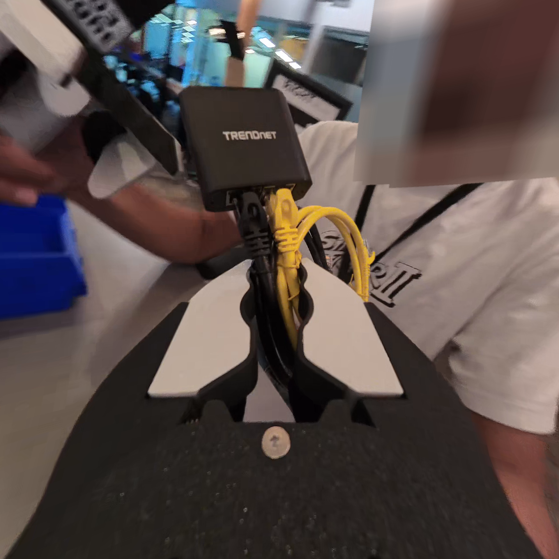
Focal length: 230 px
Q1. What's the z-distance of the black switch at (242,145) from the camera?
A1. Depth: 0.104 meters.

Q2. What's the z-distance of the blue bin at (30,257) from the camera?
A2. Depth: 0.247 meters.

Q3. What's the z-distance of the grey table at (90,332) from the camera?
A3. Depth: 0.313 meters.

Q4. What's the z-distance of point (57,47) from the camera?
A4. Depth: 0.079 meters.

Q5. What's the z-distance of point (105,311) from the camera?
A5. Depth: 0.345 meters.

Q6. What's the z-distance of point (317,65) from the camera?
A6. Depth: 3.782 meters.

